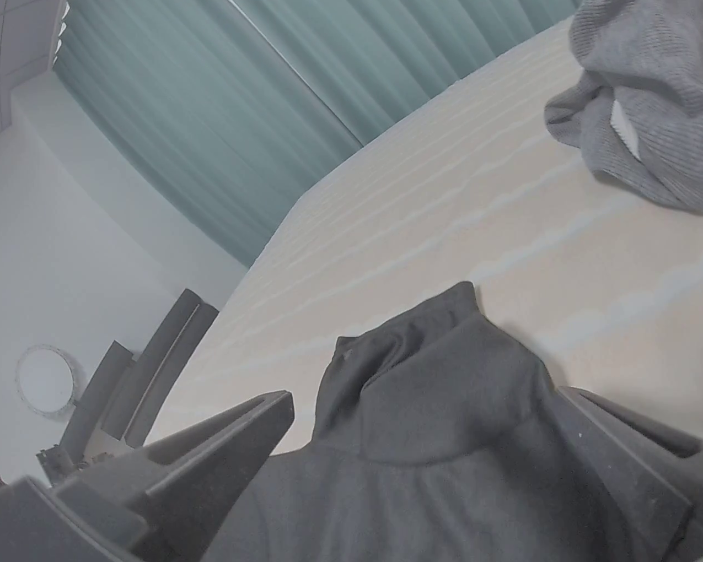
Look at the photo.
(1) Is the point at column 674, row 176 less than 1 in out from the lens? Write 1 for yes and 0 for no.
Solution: 0
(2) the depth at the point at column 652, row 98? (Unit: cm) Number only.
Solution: 8.5
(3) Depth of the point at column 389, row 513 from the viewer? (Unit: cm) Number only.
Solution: 13.5
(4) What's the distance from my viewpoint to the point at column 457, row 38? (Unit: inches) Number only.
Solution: 35.2
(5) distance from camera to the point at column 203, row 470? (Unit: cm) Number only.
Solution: 5.8
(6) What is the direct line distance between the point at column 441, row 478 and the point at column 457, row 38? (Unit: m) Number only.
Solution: 1.411
